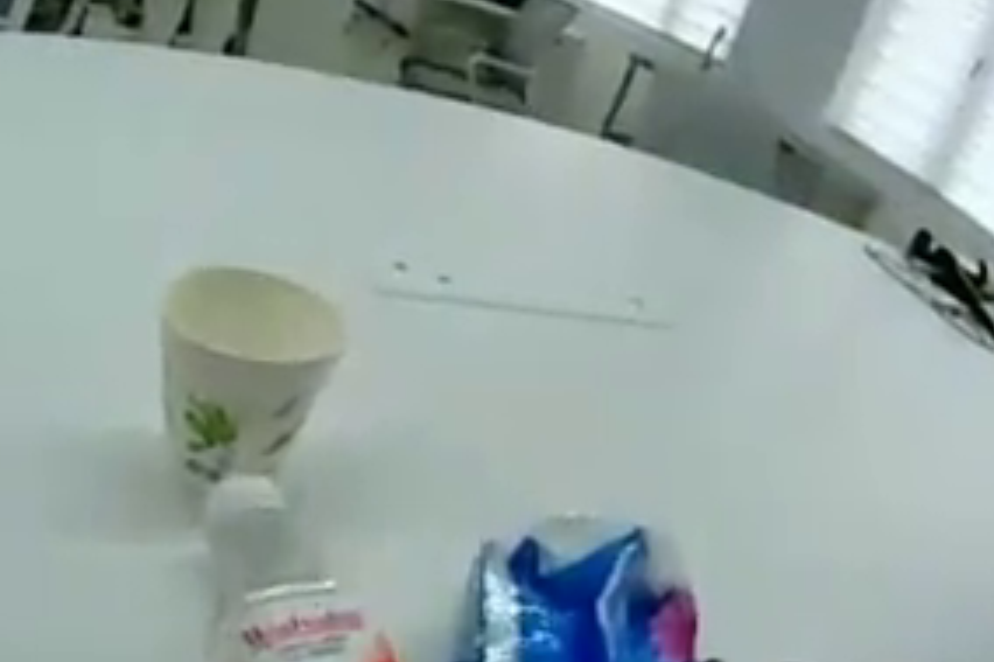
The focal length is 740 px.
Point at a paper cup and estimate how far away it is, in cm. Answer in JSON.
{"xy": [250, 411], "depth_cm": 27.8}
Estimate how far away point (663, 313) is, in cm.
63.6
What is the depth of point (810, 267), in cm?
99.3
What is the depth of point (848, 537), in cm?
43.5
